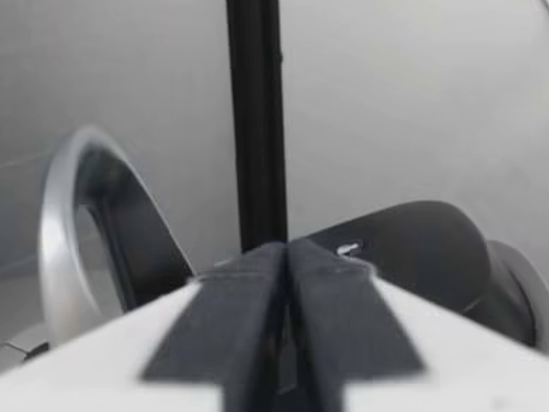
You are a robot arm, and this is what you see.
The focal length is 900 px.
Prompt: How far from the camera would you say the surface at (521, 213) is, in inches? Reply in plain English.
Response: From where the picture was taken, the surface at (521, 213) is about 25.4 in away.

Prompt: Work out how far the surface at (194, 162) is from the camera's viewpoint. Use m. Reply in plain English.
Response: The range from the camera to the surface at (194, 162) is 0.457 m.

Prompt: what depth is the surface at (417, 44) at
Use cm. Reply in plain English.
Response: The estimated depth of the surface at (417, 44) from the camera is 52.2 cm.

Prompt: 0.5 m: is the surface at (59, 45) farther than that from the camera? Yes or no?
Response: no

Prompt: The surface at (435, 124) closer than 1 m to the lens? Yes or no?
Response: yes

